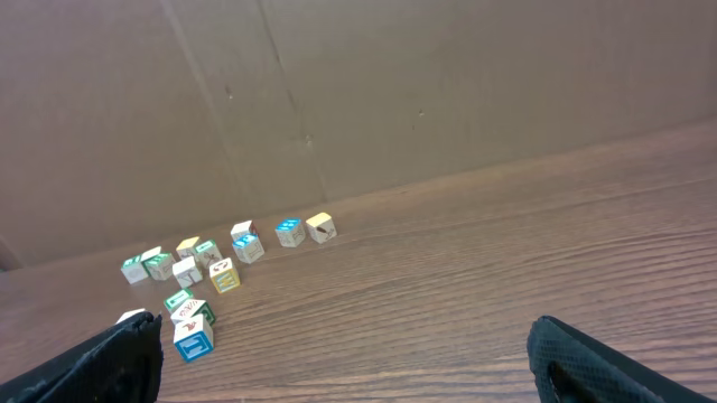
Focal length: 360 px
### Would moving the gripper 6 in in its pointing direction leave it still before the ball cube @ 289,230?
Yep.

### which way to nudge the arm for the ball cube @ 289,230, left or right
Left.

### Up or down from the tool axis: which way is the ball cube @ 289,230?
Down.

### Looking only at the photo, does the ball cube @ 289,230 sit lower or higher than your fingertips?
Higher.

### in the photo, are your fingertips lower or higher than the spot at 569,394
Higher.

